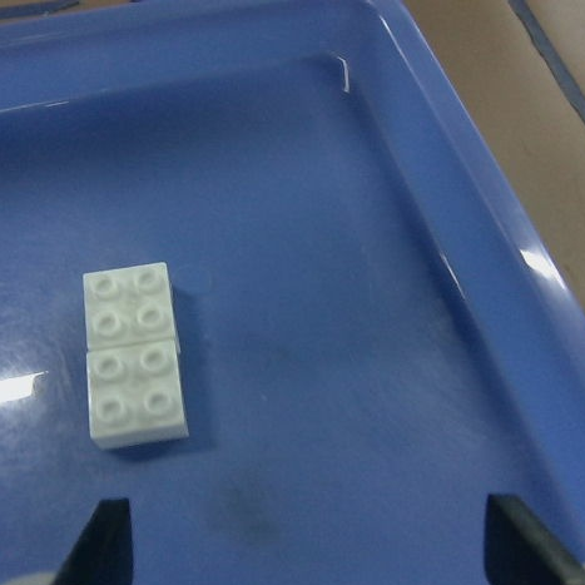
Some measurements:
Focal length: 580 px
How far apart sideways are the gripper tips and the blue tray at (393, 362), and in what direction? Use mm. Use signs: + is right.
41
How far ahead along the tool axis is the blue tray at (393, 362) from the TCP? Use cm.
7.5
